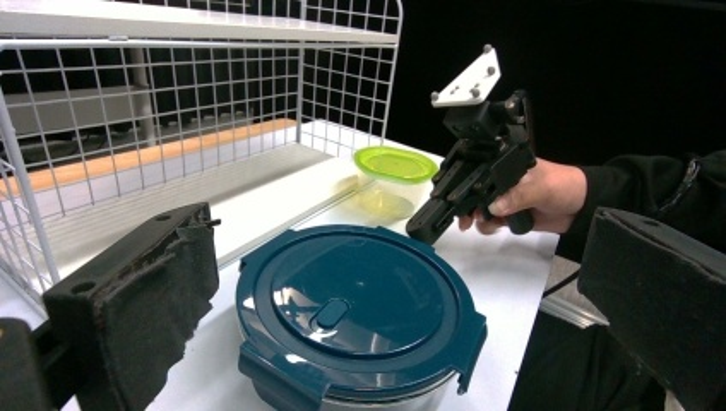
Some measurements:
**What depth does the camera see the teal-lidded container at <360, 300> at?**
approx. 22.4 centimeters

**Please determine how far apart the surface at <483, 177> and the teal-lidded container at <360, 300> are.**
approx. 15.4 centimeters

**Depth reading at the surface at <305, 276>?**
approx. 23.7 centimeters

